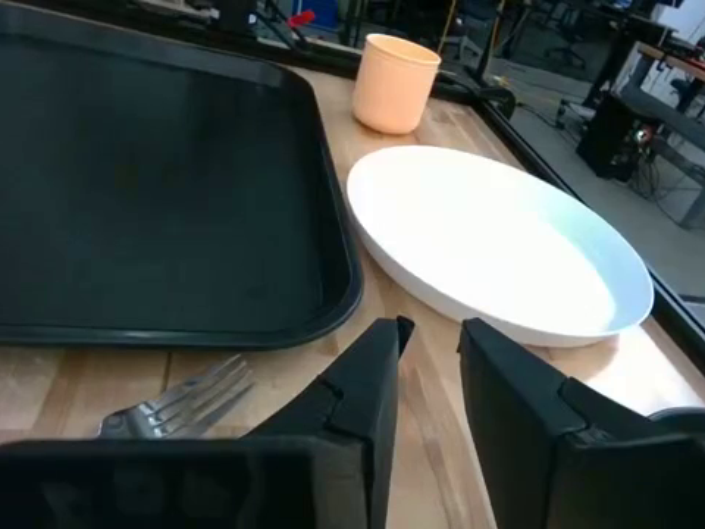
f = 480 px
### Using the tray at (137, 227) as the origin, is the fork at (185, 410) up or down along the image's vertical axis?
down

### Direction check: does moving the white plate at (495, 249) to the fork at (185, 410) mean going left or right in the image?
left

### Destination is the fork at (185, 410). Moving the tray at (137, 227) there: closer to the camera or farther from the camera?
closer

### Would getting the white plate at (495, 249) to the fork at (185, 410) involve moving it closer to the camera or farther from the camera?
closer

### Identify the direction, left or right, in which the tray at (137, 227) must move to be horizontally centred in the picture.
right

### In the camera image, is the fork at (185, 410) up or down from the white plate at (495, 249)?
down

